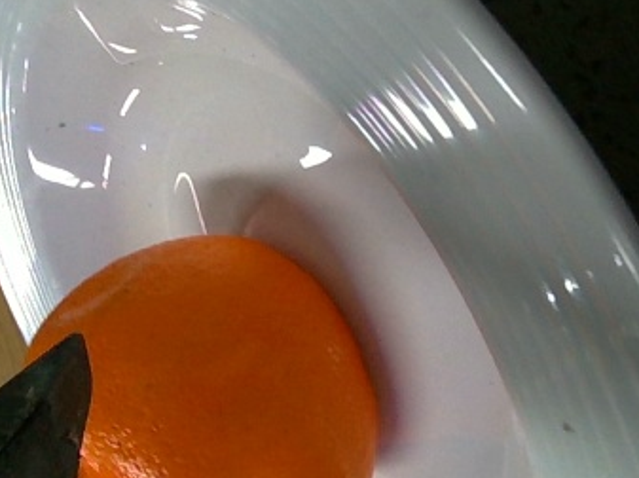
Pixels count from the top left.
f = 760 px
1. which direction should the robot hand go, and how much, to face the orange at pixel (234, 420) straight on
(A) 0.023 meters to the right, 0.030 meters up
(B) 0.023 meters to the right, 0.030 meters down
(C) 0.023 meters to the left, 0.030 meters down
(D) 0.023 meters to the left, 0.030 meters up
C
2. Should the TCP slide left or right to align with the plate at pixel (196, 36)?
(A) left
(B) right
A
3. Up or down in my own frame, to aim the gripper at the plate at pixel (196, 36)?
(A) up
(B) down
A
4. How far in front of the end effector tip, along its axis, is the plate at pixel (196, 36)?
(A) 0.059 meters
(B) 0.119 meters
A
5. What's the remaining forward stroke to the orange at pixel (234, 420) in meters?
0.016 meters
